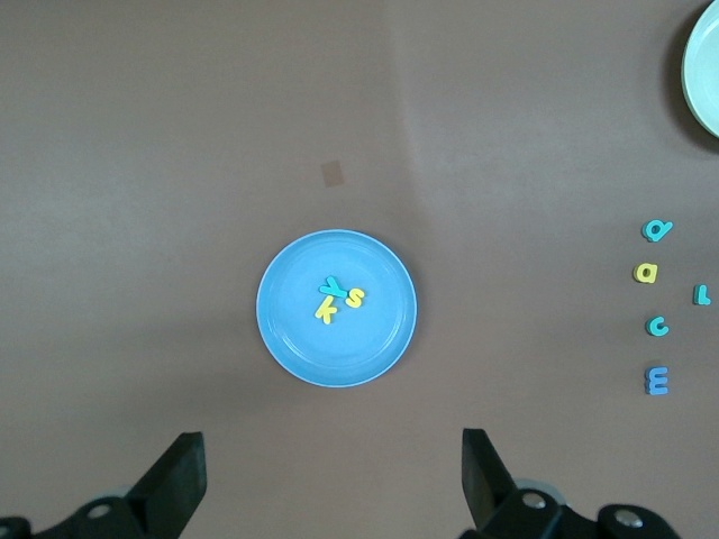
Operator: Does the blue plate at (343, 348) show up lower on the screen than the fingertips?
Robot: no
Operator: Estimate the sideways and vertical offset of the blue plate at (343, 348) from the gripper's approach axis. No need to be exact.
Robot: left by 2 centimeters, down by 7 centimeters
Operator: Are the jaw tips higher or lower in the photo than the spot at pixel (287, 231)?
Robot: lower
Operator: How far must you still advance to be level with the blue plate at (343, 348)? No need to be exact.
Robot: about 39 centimeters
